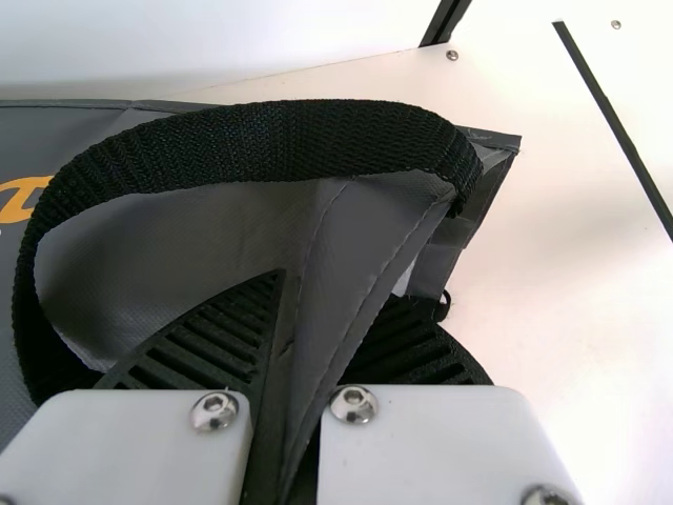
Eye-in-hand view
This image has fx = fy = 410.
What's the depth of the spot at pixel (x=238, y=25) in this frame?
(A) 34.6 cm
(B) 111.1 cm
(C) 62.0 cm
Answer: (A) 34.6 cm
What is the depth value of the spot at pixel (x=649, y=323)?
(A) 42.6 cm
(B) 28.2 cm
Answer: (A) 42.6 cm
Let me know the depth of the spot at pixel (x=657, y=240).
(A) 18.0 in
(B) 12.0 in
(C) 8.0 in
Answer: (A) 18.0 in
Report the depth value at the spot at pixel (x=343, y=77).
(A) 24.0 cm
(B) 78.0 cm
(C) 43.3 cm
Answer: (C) 43.3 cm
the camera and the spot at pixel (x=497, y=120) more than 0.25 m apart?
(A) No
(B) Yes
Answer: (B) Yes
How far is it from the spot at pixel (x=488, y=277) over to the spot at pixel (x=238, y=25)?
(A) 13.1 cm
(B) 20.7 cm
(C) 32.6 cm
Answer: (C) 32.6 cm
